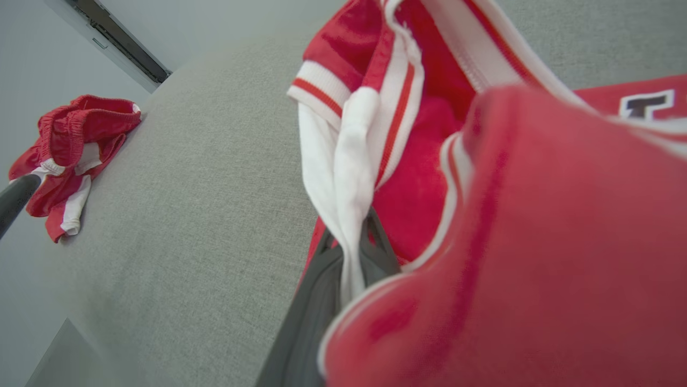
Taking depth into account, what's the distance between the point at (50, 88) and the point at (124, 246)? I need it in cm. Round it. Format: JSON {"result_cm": 73}
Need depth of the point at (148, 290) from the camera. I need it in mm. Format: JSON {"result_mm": 226}
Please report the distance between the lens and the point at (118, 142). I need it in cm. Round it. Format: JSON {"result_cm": 42}
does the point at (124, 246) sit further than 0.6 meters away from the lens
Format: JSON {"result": false}
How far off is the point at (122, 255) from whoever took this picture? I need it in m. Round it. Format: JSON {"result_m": 0.27}
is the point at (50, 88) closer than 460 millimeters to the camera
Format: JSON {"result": false}
